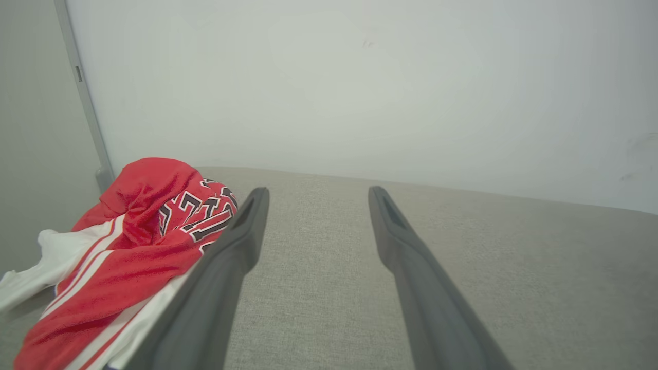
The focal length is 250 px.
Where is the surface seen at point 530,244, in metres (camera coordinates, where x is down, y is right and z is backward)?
(0.095, 0.285, -0.341)

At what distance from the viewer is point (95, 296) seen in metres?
0.19

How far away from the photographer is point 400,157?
25.88 inches

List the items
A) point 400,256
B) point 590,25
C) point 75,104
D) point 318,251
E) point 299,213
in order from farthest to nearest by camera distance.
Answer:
1. point 75,104
2. point 590,25
3. point 299,213
4. point 318,251
5. point 400,256

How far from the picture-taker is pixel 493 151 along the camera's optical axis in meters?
0.63

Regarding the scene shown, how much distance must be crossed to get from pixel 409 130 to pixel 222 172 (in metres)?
0.45

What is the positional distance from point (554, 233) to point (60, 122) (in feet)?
3.49

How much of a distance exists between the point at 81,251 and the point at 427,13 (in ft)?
2.24

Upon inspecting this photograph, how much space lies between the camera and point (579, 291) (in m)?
0.27

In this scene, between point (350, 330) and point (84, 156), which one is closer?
point (350, 330)

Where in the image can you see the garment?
(128, 241)

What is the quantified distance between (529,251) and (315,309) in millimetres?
300

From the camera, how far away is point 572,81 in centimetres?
54.9

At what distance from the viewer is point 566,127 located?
59.1 cm

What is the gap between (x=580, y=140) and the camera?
1.969 ft

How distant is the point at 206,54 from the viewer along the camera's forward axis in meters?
0.59

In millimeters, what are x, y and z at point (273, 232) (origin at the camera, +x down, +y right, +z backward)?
(72, -71, -328)

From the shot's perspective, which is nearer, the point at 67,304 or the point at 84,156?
the point at 67,304
